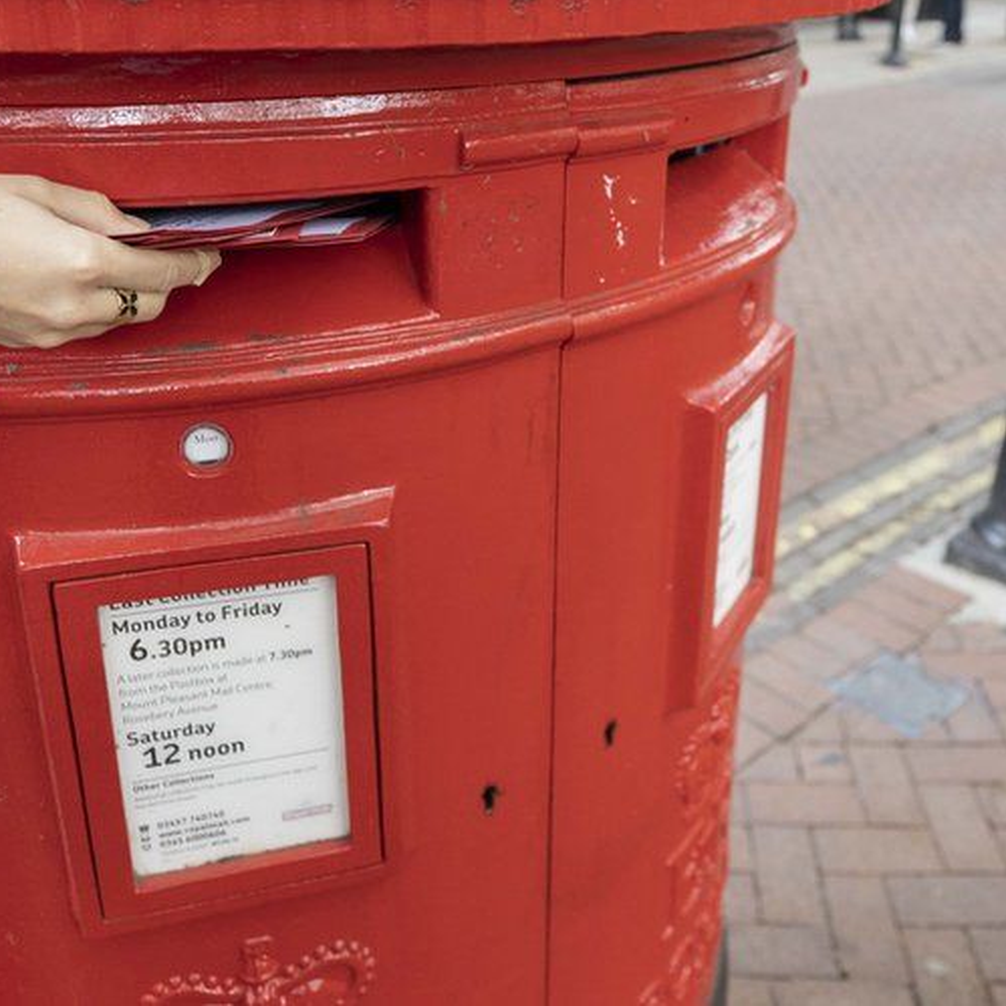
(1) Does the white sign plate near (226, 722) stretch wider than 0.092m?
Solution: yep
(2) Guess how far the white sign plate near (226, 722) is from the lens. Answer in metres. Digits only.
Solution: 0.853
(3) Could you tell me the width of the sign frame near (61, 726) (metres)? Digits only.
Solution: 0.198
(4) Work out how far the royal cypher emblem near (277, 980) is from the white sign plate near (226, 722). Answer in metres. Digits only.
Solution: 0.184
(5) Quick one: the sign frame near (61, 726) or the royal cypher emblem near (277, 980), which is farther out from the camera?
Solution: royal cypher emblem
